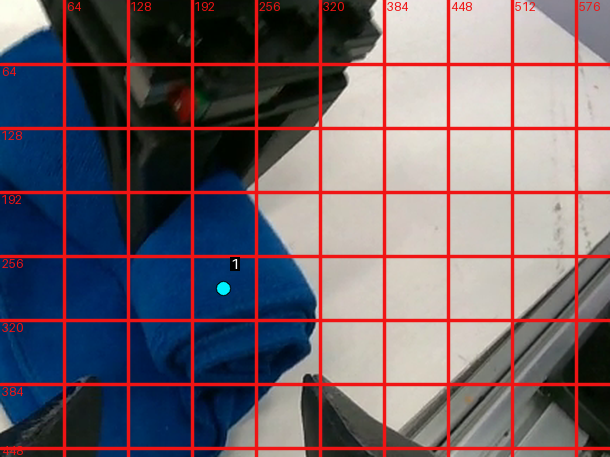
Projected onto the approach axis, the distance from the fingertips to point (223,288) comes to 2.9 centimeters.
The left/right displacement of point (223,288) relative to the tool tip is 0.5 centimeters right.
